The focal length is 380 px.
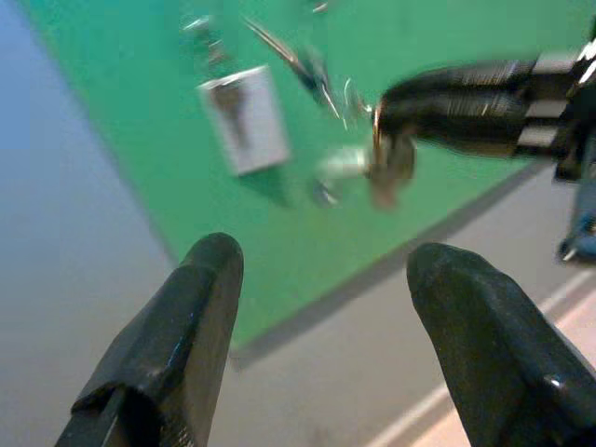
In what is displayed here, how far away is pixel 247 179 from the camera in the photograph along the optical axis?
0.325m

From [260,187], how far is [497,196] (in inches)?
16.45

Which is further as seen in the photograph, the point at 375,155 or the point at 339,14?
the point at 339,14

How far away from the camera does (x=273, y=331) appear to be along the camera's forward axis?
0.440 m

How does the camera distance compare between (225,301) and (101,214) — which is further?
(101,214)

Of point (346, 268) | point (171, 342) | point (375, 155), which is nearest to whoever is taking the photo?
point (171, 342)

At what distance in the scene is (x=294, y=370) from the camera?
498 millimetres

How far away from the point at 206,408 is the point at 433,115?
0.419ft

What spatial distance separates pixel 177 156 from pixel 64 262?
4.71 inches

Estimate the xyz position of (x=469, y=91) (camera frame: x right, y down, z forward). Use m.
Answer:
(0.063, -0.048, 0.140)

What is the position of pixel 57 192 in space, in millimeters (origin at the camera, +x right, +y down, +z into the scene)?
(-173, -21, 269)

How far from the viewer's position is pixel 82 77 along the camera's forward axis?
243mm

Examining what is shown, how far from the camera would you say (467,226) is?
570mm

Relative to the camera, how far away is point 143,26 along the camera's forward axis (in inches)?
9.73

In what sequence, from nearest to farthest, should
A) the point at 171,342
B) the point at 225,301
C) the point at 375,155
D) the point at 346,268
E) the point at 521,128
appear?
the point at 171,342, the point at 225,301, the point at 521,128, the point at 375,155, the point at 346,268

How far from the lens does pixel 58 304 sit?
30.4 cm

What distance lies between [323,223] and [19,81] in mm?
265

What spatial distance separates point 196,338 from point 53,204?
10.39 inches

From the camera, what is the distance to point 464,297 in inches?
3.02

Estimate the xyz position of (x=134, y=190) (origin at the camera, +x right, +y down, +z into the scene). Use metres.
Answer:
(-0.126, -0.024, 0.288)

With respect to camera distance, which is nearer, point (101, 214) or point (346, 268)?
point (101, 214)

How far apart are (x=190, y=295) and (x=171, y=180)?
245 millimetres

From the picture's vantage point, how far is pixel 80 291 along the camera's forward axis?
1.011ft
